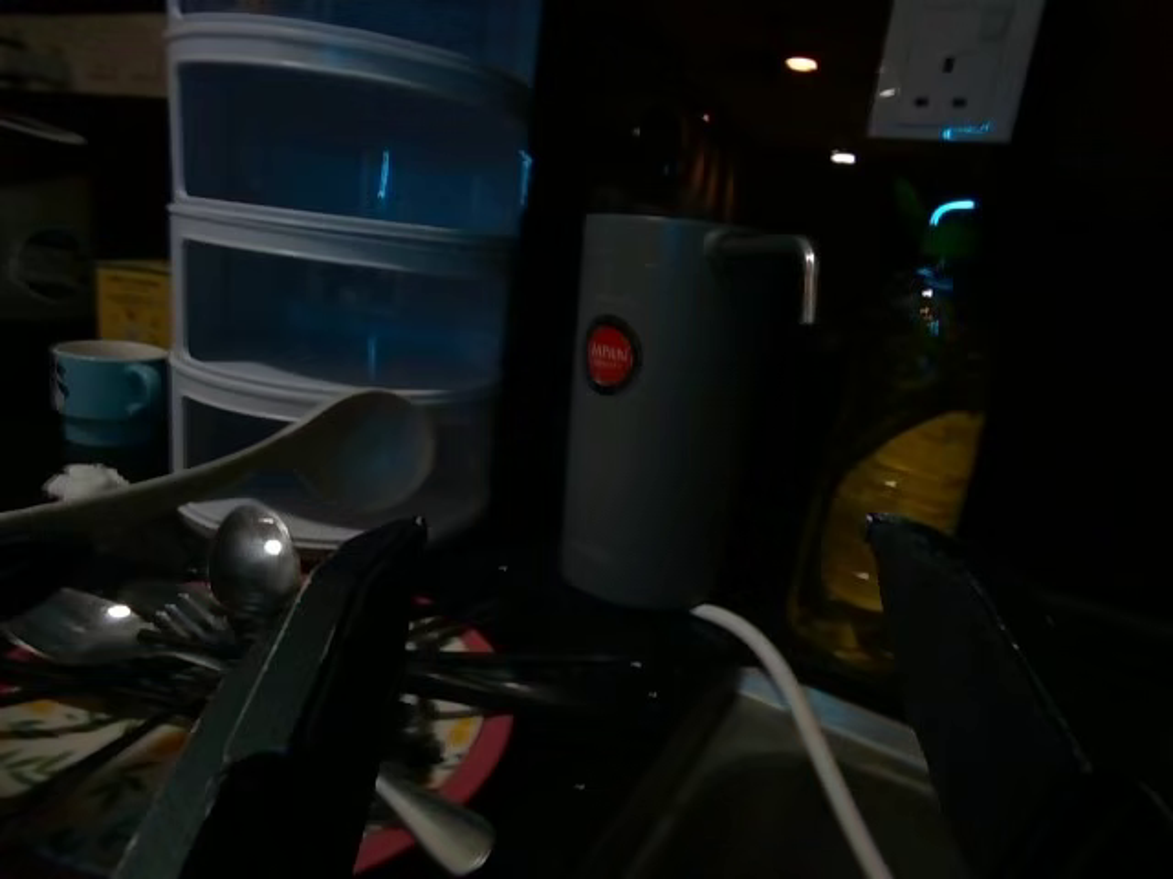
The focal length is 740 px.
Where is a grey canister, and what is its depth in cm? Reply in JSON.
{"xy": [666, 292], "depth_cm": 42.0}
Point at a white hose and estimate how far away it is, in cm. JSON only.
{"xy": [743, 630], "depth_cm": 45.2}
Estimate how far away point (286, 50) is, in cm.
40.0
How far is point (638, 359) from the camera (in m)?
0.43
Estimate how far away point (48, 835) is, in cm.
24.0
